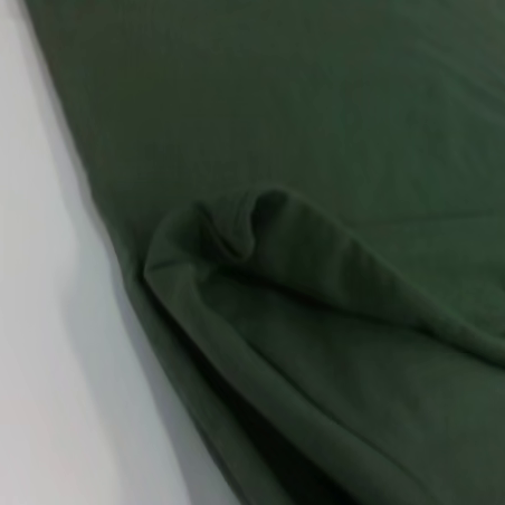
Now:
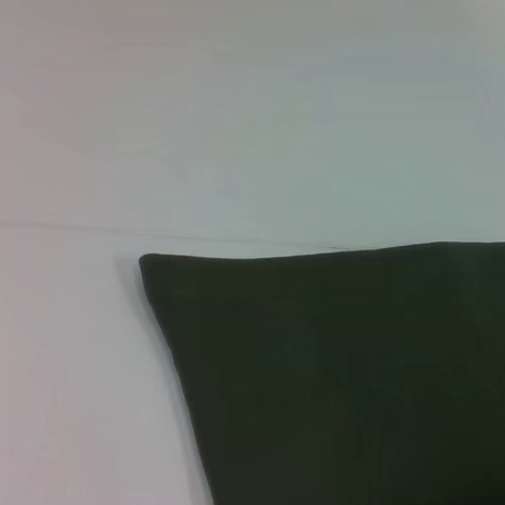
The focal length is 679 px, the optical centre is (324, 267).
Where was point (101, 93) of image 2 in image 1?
out of view
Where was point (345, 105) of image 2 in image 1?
out of view
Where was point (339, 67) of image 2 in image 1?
out of view
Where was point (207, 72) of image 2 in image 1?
out of view
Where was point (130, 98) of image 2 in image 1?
out of view
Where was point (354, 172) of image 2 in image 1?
out of view
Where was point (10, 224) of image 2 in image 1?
out of view
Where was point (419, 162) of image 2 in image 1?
out of view
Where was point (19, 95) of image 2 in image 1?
out of view
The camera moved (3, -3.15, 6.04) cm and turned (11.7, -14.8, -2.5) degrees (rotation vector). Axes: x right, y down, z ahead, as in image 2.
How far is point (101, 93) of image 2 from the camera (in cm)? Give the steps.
Match in image 1: out of view, so can't triangulate
Depth ≈ 33.0 cm
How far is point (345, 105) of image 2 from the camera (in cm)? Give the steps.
Match in image 1: out of view, so can't triangulate
Depth ≈ 38.9 cm
